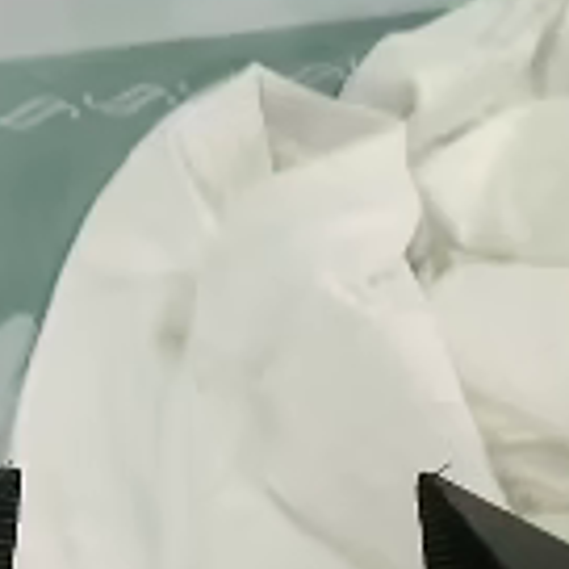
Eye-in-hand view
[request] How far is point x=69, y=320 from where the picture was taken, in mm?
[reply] 333 millimetres
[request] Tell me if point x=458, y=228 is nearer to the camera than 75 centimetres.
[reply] yes
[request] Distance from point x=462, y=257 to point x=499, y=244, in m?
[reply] 0.016 metres
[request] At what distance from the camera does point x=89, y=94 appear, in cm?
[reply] 33.8 centimetres
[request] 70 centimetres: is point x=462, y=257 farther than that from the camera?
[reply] no
